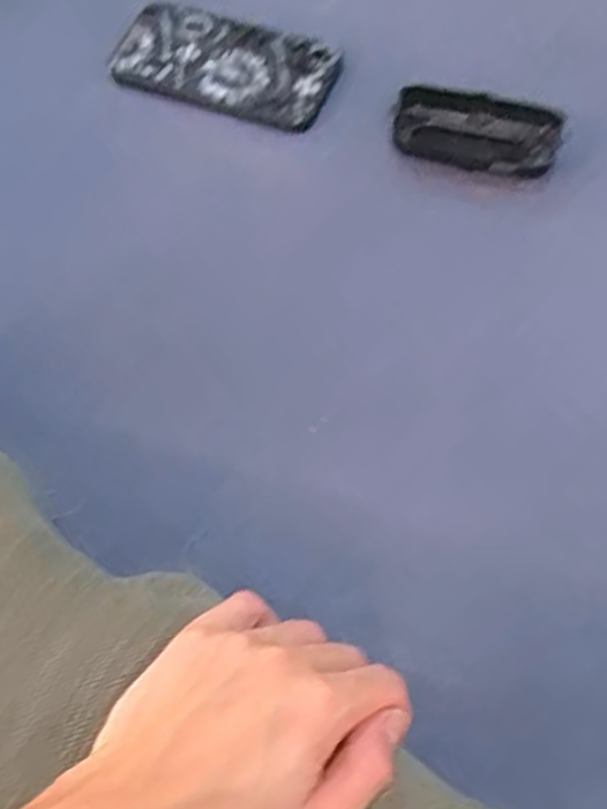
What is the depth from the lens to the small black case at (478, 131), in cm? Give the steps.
Edges: (394, 112), (560, 145)
Actual size parallel to the image plane: about 11.4 cm
Apparent size = sqrt((560 - 394)^2 + (145 - 112)^2) = 169 px
Focal length: about 800 px
Distance from the camera = focal length * actual size / apparent size = 800 * 11.4 / 169 = 54.0 cm
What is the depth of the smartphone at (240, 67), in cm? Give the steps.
Edges: (122, 35), (331, 91)
Actual size parallel to the image plane: about 15.7 cm
Apparent size = sqrt((331 - 122)^2 + (91 - 35)^2) = 216 px
Distance from the camera = focal length * actual size / apparent size = 800 * 15.7 / 216 = 58.1 cm
